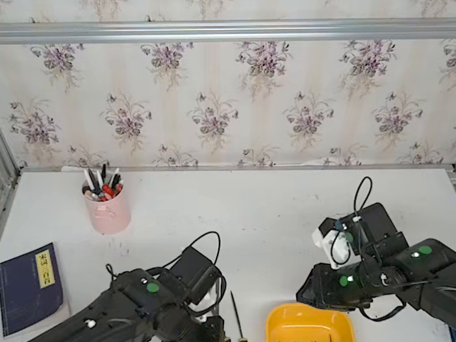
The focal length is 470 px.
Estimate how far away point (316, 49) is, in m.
1.036
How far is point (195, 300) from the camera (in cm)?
66.3
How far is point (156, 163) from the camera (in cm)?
125.3
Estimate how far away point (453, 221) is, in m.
1.146
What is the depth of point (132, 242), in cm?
109.2
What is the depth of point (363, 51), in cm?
103.8
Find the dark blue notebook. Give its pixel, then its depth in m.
(29, 282), 1.002 m
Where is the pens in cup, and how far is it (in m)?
(100, 186), 1.063 m
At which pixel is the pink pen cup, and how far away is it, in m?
(112, 216), 1.038 m
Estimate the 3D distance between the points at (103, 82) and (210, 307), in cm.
63.0
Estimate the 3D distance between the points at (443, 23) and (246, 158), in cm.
54.0
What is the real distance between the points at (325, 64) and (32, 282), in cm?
79.3
